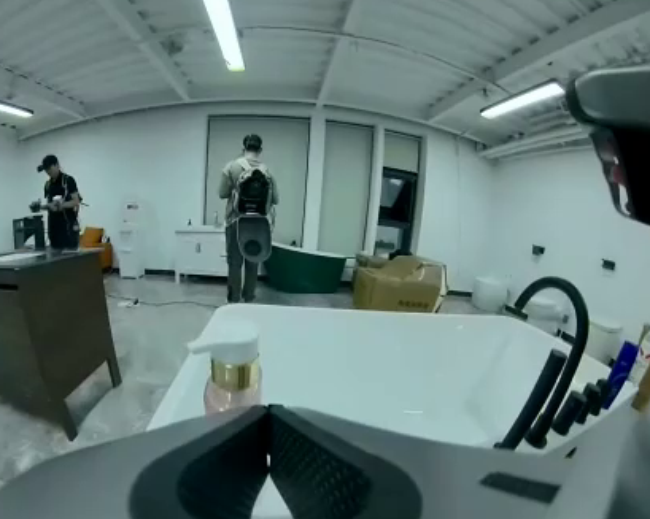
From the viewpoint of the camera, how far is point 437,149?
3.71 metres

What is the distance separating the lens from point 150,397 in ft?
2.77

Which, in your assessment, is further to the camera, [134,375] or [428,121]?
[428,121]

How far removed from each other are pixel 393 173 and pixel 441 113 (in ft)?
3.72

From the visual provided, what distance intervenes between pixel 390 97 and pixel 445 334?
352.6cm

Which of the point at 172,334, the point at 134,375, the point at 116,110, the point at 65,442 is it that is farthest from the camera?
the point at 116,110

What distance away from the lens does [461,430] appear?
0.42 meters

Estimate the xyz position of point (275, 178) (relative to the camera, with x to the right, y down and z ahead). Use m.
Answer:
(-0.690, -1.217, 3.469)

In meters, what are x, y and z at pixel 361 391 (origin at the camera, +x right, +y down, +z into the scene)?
(0.095, 0.297, 0.511)

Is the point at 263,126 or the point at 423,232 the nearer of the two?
the point at 263,126

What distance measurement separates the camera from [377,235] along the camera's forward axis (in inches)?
157.78

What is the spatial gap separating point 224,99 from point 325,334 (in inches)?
137.01

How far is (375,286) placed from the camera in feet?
8.19

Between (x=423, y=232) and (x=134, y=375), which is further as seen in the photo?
(x=423, y=232)

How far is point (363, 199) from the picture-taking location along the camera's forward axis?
12.584 ft

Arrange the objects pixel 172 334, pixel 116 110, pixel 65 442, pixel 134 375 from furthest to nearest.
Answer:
pixel 116 110 > pixel 172 334 > pixel 134 375 > pixel 65 442

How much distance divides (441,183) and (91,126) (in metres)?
5.61

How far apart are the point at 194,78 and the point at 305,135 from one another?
5.710ft

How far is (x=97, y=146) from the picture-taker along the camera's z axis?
255.3 centimetres

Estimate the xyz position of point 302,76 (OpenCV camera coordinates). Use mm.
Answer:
(-165, -2367, 2787)

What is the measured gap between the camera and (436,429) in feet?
1.39

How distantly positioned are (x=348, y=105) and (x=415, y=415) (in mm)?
3737

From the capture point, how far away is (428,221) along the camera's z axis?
381.3cm
